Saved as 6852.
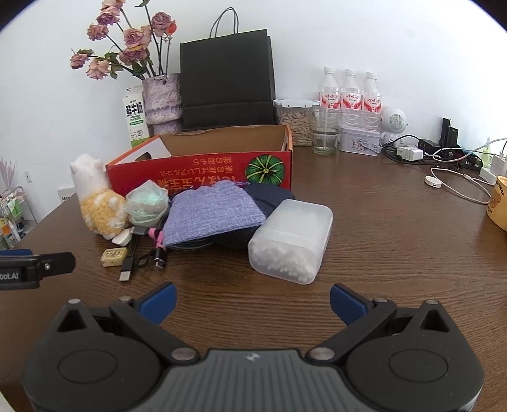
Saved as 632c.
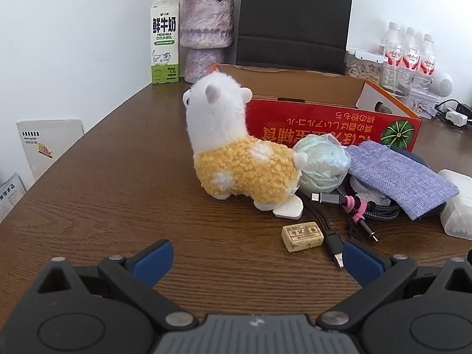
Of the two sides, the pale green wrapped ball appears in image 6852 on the left.
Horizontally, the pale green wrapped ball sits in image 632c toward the right.
